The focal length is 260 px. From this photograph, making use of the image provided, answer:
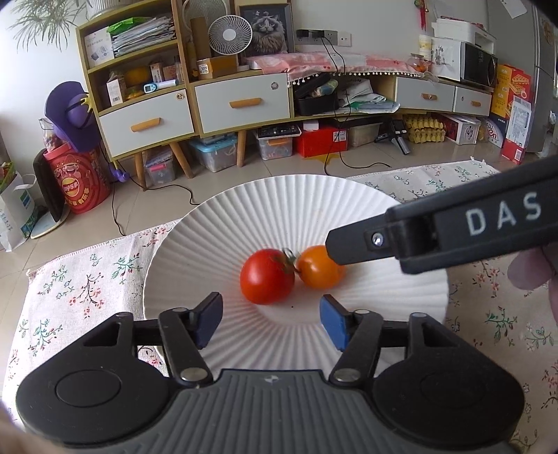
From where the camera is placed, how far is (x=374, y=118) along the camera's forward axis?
1066mm

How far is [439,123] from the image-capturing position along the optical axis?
115.8 cm

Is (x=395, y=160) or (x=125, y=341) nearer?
(x=125, y=341)

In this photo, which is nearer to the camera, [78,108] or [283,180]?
[283,180]

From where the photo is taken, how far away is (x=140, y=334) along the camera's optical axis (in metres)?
0.085

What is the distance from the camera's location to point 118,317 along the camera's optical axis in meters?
0.086

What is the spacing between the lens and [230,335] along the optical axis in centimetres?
15.2

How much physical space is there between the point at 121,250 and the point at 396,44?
5.221ft

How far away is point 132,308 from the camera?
19.1 centimetres

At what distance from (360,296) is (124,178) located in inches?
41.63

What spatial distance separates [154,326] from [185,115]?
94.7 centimetres

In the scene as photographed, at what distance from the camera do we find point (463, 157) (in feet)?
3.570

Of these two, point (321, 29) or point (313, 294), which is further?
point (321, 29)

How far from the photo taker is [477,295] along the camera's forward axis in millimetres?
167

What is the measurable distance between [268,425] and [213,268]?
159 millimetres

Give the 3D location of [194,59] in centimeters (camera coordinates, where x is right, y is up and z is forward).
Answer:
(-29.2, 68.2, 78.6)

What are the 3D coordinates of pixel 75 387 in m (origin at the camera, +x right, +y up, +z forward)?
(-0.049, -0.037, 0.043)
